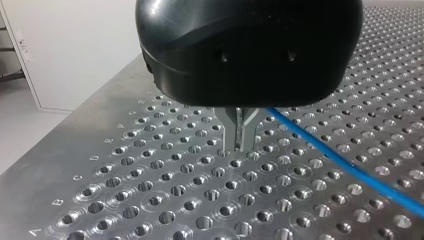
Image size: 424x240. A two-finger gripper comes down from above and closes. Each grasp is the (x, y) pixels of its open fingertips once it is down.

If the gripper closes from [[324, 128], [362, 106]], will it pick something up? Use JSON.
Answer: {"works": false, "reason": "misses"}

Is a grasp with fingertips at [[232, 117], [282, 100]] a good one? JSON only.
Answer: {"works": false, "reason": "misses"}

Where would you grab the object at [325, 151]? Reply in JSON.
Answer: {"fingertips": [[276, 146], [312, 122]]}

